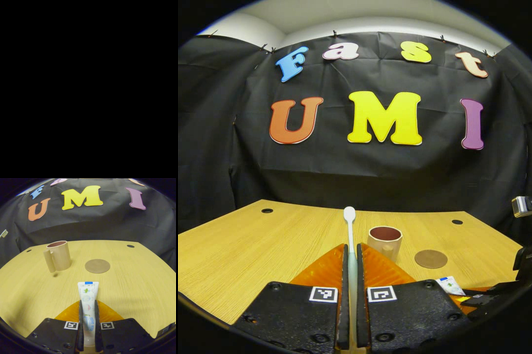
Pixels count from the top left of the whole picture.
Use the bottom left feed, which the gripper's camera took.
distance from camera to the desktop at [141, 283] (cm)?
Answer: About 18.5 cm
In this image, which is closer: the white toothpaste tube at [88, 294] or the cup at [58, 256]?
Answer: The white toothpaste tube
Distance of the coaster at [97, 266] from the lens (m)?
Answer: About 0.273 m
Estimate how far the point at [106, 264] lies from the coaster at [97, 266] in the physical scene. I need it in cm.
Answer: About 3.3 cm
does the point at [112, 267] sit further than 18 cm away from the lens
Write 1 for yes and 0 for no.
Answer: 1
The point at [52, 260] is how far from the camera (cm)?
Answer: About 24.2 cm
